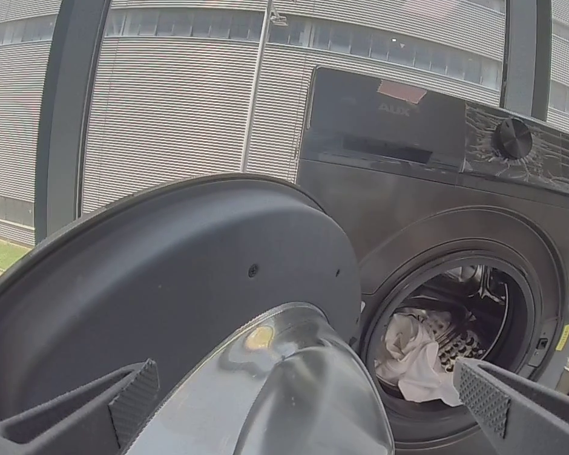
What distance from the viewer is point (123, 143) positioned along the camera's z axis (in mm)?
965

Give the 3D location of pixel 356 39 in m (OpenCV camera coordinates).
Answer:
(0.218, -0.581, 0.859)

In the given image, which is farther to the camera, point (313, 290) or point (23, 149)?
point (23, 149)

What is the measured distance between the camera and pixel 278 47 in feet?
2.887

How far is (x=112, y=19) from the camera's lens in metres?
0.885

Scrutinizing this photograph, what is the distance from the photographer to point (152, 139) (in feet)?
3.155

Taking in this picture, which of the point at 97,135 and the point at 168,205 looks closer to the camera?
the point at 168,205

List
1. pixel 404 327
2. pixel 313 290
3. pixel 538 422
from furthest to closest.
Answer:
pixel 404 327, pixel 313 290, pixel 538 422

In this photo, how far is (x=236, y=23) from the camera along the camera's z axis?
2.886ft

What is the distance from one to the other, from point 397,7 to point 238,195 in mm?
1014

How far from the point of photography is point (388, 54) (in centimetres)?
86.3

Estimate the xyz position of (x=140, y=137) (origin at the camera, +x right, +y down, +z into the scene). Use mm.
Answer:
(-474, -289, 961)

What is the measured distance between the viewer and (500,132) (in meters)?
0.364

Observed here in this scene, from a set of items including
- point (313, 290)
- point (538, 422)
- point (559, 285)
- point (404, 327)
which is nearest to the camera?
point (538, 422)

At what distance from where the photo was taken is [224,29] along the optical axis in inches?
34.84

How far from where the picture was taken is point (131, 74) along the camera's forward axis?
922mm

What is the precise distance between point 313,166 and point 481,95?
0.851 metres

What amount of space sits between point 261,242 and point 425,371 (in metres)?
0.510

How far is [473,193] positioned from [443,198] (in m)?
0.048

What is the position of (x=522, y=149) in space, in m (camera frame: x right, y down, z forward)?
(0.338, -0.108, 0.369)

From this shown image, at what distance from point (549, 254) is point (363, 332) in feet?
1.131

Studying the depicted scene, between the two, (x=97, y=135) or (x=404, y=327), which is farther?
(x=97, y=135)

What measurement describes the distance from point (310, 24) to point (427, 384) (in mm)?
998
